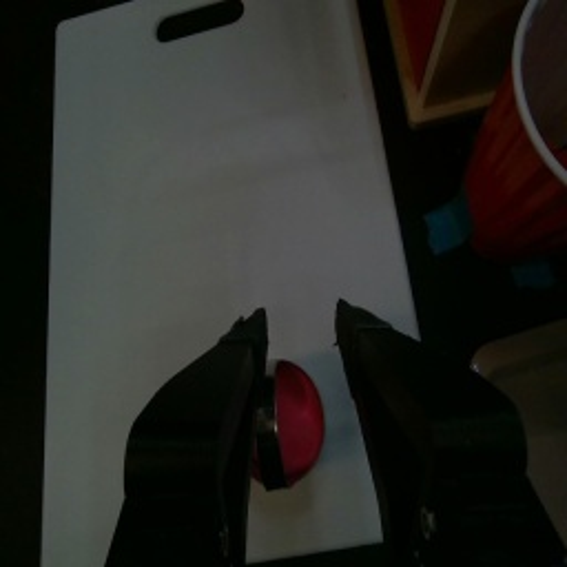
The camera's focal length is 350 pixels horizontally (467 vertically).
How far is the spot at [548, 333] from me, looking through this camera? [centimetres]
20.4
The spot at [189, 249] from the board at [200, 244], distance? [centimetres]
0.8
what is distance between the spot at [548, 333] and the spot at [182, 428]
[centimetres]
22.2
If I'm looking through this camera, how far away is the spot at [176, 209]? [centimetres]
25.1
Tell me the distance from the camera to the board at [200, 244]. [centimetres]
24.4
